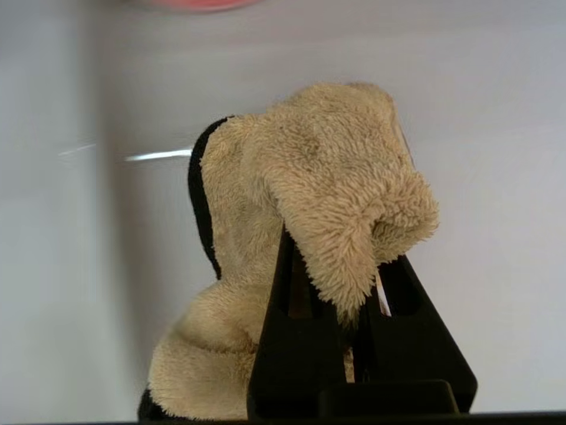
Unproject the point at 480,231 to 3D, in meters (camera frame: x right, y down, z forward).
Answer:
(0.147, 0.014, 0.273)

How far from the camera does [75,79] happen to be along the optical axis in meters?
0.236

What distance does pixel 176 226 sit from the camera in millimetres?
259

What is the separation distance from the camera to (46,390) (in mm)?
272

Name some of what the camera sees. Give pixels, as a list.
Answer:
- towel (316, 160)

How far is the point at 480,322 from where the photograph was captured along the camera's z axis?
0.915 feet

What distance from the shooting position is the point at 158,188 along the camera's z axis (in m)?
0.256

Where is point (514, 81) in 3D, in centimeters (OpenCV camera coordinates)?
(16.9, -9.6, 26.7)

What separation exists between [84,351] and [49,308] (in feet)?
0.125

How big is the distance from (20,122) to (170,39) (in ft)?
0.343

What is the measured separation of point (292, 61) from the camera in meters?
0.253

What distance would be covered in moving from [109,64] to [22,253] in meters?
0.138

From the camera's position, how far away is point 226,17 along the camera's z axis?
247 millimetres

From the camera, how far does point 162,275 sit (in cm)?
26.2

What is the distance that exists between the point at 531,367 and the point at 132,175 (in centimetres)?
32.9
